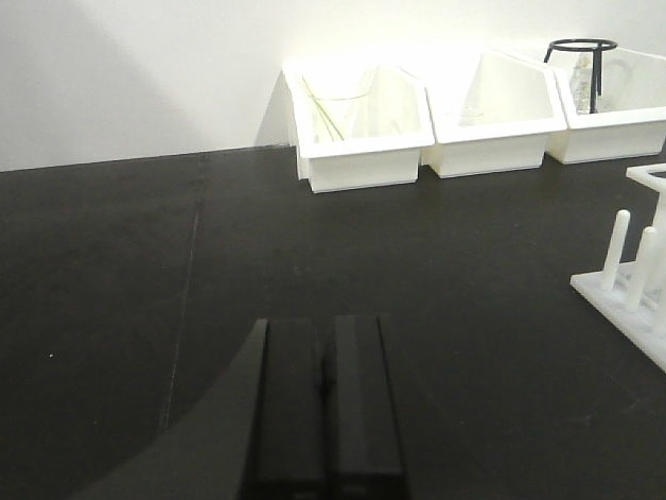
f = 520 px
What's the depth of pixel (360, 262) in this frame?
I'd estimate 19.3 in.
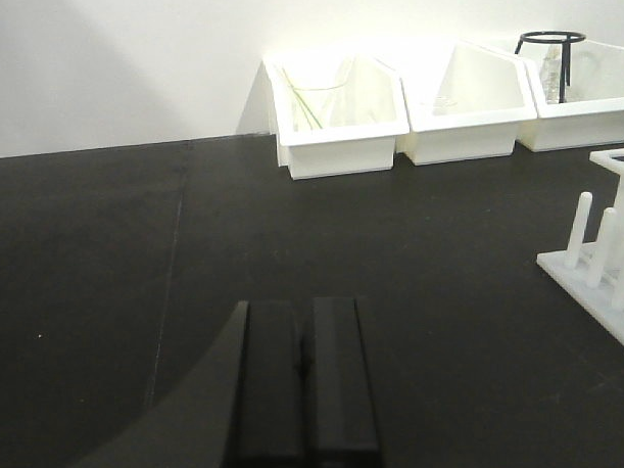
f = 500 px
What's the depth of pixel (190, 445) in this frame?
I'd estimate 2.7 in.
